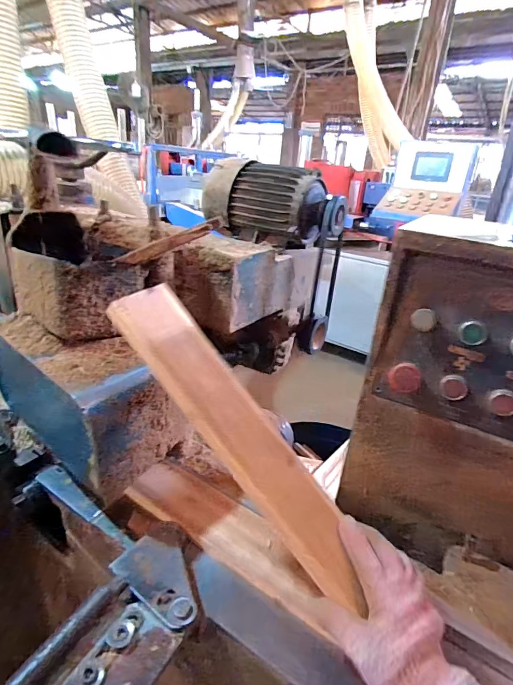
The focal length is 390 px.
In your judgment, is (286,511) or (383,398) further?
(383,398)

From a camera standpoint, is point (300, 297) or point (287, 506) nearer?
point (287, 506)

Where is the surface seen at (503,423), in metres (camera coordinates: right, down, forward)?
(0.306, 0.100, 0.480)

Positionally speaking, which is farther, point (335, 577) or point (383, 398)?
point (383, 398)

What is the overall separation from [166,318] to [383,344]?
287mm

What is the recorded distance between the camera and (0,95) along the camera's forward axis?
1.323 metres

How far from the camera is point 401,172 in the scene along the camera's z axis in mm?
2463

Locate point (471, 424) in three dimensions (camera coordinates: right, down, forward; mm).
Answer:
(275, 104, 496)

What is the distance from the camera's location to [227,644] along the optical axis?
1.427ft

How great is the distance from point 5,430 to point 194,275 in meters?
0.428

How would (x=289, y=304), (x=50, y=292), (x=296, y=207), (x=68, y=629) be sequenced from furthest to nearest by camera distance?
(x=289, y=304)
(x=296, y=207)
(x=50, y=292)
(x=68, y=629)

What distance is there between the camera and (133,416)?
512 millimetres

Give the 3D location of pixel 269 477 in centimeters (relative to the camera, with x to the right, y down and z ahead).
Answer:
(1.4, 15.0, 43.0)

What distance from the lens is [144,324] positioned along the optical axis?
416 mm

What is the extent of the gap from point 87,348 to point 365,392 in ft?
1.307

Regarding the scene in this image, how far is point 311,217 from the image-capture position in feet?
2.628

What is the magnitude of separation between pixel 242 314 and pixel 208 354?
27.9 centimetres

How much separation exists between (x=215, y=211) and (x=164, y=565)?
0.699 m

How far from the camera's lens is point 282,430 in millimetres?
1276

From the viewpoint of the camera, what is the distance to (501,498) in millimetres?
512

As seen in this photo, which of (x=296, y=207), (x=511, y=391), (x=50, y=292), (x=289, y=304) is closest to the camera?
(x=511, y=391)

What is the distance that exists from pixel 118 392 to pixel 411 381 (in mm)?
371

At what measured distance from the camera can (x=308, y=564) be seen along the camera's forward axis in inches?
16.21
